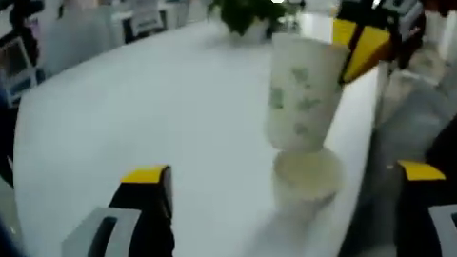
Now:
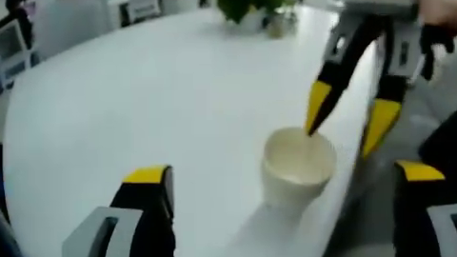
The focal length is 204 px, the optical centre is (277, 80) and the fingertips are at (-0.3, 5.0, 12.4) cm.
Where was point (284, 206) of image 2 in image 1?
[295, 213]
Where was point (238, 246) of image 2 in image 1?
[250, 253]
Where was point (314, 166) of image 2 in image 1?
[324, 174]
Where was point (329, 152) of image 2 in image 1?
[338, 162]
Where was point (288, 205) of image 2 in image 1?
[299, 212]
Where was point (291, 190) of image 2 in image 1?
[302, 198]
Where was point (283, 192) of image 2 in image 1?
[294, 200]
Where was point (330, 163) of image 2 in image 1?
[340, 171]
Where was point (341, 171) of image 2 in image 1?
[351, 178]
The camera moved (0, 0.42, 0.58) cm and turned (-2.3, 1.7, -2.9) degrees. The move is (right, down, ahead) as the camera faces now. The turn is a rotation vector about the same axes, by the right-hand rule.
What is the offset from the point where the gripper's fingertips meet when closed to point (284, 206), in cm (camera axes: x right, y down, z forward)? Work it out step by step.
Same point in image 1: (295, 213)
Lens distortion: too large to triangulate
Depth ≈ 18.1 cm
Right of the camera ≈ 0.7 cm
Down from the camera ≈ 12.9 cm
From the fingertips = (right, down, depth) - fingertips = (0.7, 12.9, 18.1) - (-0.3, 5.0, 12.4) = (1.0, 7.9, 5.7) cm
Is that point where the fingertips would close? no
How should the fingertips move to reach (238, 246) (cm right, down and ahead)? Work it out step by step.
Same point in image 1: (250, 253)
Lens distortion: too large to triangulate
Depth ≈ 17.5 cm
Right of the camera ≈ -4.5 cm
Down from the camera ≈ 19.2 cm
From the fingertips = (right, down, depth) - fingertips = (-4.5, 19.2, 17.5) - (-0.3, 5.0, 12.4) = (-4.2, 14.2, 5.1) cm
Is that point where the fingertips would close? no
